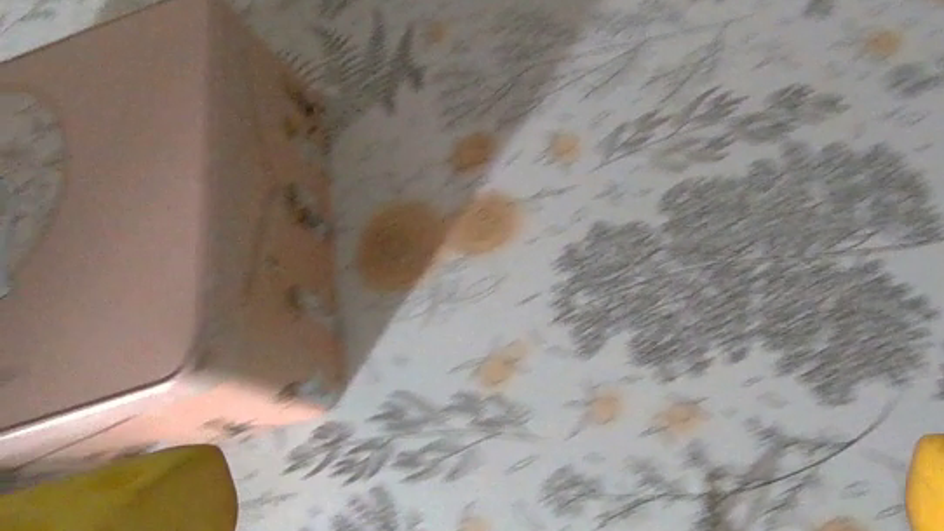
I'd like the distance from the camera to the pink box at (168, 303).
About 226 mm
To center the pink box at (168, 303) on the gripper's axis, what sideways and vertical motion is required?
Left 132 mm, down 51 mm
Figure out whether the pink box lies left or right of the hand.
Left
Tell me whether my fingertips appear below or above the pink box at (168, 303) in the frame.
Below
